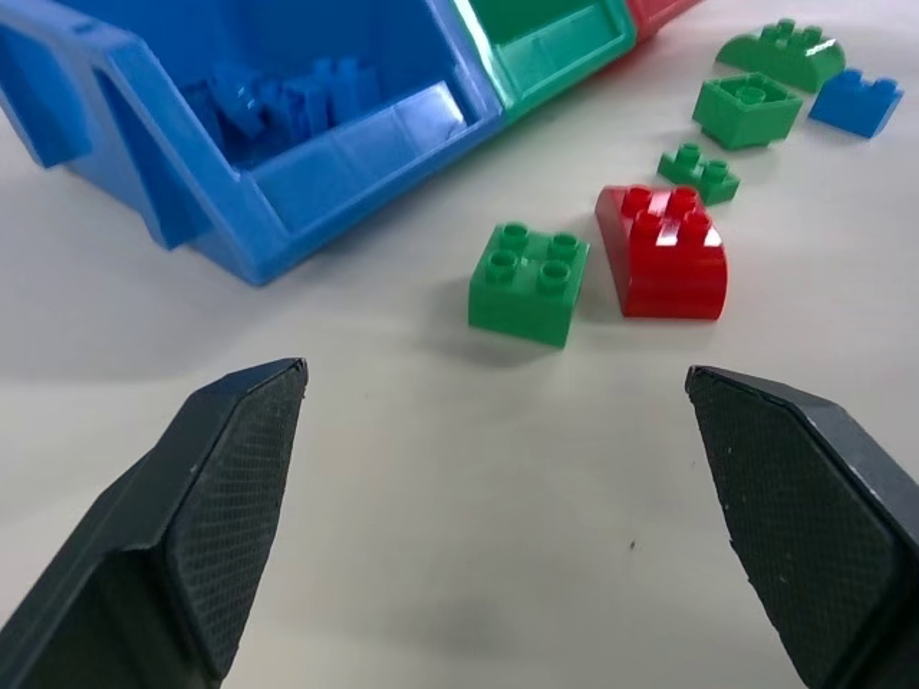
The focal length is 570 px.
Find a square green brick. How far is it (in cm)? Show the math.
Position in the image: (530, 282)
Opposite edges: (476, 268), (579, 295)
Size in the image = √((579 − 476)² + (295 − 268)²) = 106 px
True size ≈ 3.1 cm
Distance from the camera = focal length × true size ÷ size in the image = 570 × 3.1 ÷ 106 = 16.7 cm
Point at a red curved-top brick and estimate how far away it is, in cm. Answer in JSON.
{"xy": [664, 251], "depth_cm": 17.6}
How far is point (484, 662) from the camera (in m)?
0.11
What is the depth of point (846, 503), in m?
0.06
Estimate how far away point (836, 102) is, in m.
0.27
